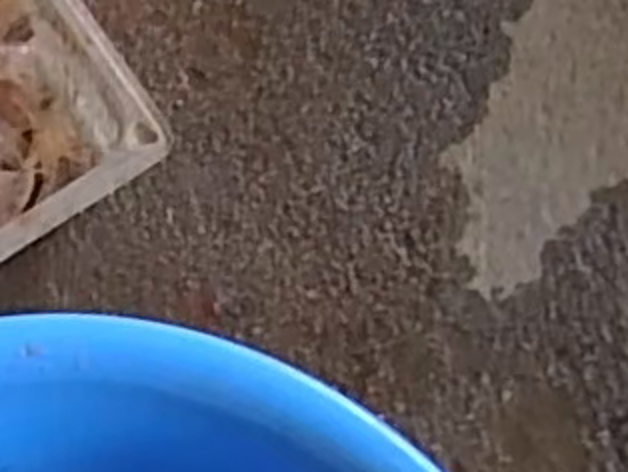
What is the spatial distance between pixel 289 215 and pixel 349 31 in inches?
3.73

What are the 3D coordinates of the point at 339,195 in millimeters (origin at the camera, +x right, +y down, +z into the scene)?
(11, -18, 526)

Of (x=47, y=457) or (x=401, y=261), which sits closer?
(x=47, y=457)

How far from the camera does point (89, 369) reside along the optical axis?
382 mm

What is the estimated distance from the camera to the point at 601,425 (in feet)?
1.669

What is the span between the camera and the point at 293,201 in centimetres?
52.3

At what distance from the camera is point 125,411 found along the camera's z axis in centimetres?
39.7

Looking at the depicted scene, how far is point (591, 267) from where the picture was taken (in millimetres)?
527

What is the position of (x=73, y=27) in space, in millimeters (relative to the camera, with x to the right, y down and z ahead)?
(-97, -84, 460)

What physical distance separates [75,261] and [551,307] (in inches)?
8.07

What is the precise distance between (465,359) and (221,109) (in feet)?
0.502

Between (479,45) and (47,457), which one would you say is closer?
(47,457)

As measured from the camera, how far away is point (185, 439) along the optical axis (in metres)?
0.406

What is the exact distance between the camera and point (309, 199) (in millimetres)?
524

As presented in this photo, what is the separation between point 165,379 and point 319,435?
0.171 ft

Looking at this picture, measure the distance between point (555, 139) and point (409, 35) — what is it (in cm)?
8.1

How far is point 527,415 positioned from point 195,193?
6.60 inches

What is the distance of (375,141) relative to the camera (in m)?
0.535

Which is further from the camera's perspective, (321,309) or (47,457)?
(321,309)

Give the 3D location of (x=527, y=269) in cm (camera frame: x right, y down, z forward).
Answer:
(9.1, 1.4, 52.4)

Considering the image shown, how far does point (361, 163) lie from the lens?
531mm
